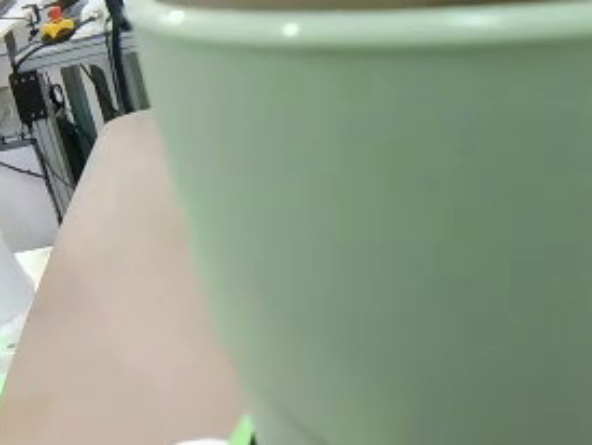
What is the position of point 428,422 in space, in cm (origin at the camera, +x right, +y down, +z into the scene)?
(1.3, 2.1, 7.7)

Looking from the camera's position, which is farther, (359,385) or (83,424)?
(83,424)

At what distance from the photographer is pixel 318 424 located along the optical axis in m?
0.09

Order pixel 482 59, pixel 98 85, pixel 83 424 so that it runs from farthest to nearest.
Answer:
1. pixel 98 85
2. pixel 83 424
3. pixel 482 59

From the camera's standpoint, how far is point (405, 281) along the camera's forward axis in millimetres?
69

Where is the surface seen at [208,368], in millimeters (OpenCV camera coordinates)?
(-59, 96, 509)

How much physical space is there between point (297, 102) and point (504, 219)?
20 mm

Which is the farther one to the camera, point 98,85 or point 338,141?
point 98,85

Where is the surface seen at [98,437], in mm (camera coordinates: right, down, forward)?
(-125, 133, 463)

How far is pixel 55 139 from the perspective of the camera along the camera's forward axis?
2463mm

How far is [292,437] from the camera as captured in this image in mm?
92

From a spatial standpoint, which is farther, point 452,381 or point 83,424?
point 83,424

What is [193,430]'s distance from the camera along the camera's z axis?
45.5 cm

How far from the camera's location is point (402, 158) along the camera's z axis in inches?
2.44

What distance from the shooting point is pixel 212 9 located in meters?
0.07

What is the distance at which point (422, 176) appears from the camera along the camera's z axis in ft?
0.20

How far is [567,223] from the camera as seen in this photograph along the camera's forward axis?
6.2 centimetres

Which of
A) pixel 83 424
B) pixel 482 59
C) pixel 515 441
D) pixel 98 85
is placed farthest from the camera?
pixel 98 85

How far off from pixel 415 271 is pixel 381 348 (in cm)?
1.1

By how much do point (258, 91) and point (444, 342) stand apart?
0.093 ft

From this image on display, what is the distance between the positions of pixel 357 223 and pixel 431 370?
1.7 centimetres

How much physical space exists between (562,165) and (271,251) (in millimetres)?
29
